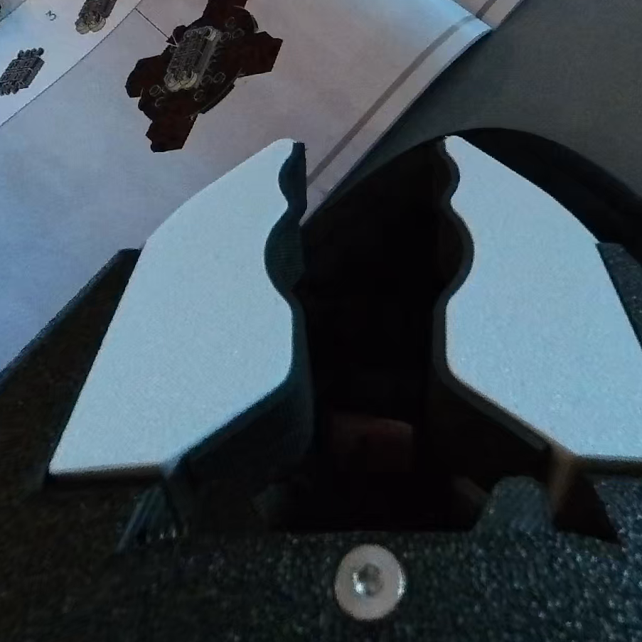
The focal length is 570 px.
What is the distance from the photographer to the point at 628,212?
5.26 inches

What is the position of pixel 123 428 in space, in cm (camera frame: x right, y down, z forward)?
(-2.2, 1.1, 7.4)

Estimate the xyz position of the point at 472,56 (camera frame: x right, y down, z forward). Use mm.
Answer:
(47, -82, 160)

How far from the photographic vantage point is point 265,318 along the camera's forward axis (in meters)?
0.084

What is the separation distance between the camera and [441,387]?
0.075 metres

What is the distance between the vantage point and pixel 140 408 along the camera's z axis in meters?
0.076

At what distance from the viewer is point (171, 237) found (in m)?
0.098

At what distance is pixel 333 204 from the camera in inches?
6.04

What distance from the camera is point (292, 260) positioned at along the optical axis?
0.108 meters

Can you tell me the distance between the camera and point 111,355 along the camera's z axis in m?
0.082

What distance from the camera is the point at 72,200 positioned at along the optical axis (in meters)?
0.173

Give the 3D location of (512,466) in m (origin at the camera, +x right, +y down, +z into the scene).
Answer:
(0.023, 0.016, 0.072)
